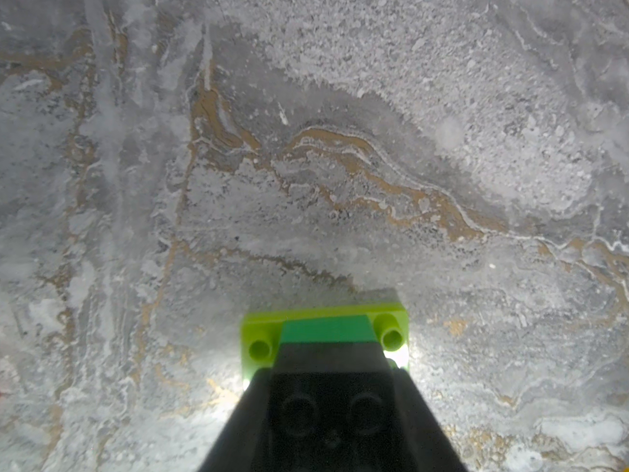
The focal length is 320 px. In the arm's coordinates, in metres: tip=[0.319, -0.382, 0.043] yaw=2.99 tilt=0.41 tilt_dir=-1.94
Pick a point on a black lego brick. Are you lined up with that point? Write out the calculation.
Black lego brick: pixel (330, 413)
Where the gripper would land: (333, 388)
Error right in the picture ~ -0.002 m
Error up in the picture ~ 0.003 m
Picture right, in the arm's axes = (cos(yaw), sin(yaw)) = (cos(2.99), sin(2.99)) = (-0.989, 0.151)
Picture up, in the arm's axes = (-sin(yaw), cos(yaw)) = (-0.151, -0.989)
Move = error right * picture right + error up * picture up = -0.002 * (-0.989, 0.151) + 0.003 * (-0.151, -0.989) = (0.002, -0.003) m
Target = tip + move = (0.319, -0.382) + (0.002, -0.003) = (0.321, -0.385) m
Length of the move = sqrt(0.002**2 + (-0.003)**2) = 0.004 m
Lined up (within 0.02 m)? 0.004 < 0.02, so yes
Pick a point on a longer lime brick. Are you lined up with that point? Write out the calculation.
Longer lime brick: pixel (393, 327)
Where the gripper would land: (333, 388)
Error right in the picture ~ 0.023 m
Error up in the picture ~ 0.008 m
Picture right, in the arm's axes = (cos(yaw), sin(yaw)) = (cos(2.99), sin(2.99)) = (-0.989, 0.151)
Picture up, in the arm's axes = (-sin(yaw), cos(yaw)) = (-0.151, -0.989)
Move = error right * picture right + error up * picture up = 0.023 * (-0.989, 0.151) + 0.008 * (-0.151, -0.989) = (-0.024, -0.004) m
Target = tip + move = (0.319, -0.382) + (-0.024, -0.004) = (0.295, -0.386) m
Length of the move = sqrt((-0.024)**2 + (-0.004)**2) = 0.024 m
Lined up (within 0.02 m)? 0.024 >= 0.02, so no
